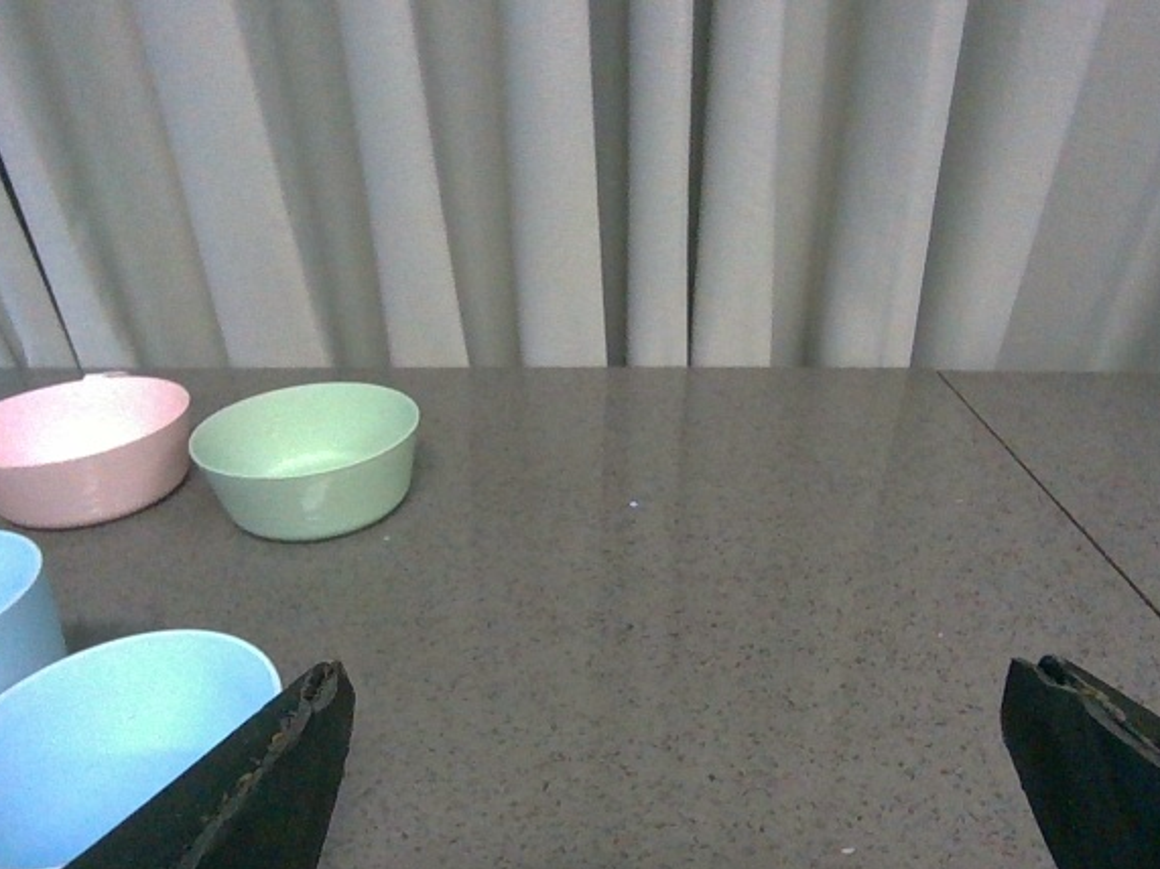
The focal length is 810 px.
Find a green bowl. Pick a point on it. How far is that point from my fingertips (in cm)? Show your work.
Where the fingertips would meet: pixel (653, 678), depth: about 10.0 cm
Green bowl: pixel (348, 472), depth: about 39.1 cm
Forward = object depth - fingertip depth = 39.1 - 10.0 = 29.1 cm
Right of the fingertips: about -12.5 cm
Down from the fingertips: about -3.5 cm
Total distance = sqrt(forward^2 + right^2 + down^2) = sqrt(29.1^2 + (-12.5)^2 + (-3.5)^2) = 31.9 cm
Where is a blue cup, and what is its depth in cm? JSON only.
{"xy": [1, 628], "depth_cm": 23.9}
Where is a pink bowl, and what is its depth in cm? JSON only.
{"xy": [76, 437], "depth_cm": 48.3}
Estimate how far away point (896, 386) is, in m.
0.585
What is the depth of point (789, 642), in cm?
34.1
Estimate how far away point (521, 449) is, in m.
0.506
